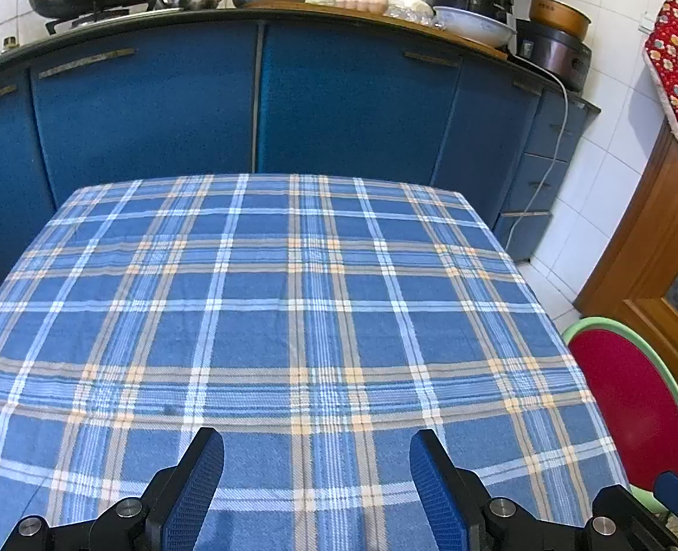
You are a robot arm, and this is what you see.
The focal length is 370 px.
farther target (the point at [59, 137], the point at [224, 426]) = The point at [59, 137].
the point at [327, 168] camera distance = 0.743 m.
the point at [528, 266] z distance from camera = 1.480 m.
depth at the point at [363, 448] = 0.196 m.
camera-to-point at [460, 237] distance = 0.409 m.
the point at [391, 223] camera distance = 0.411 m.
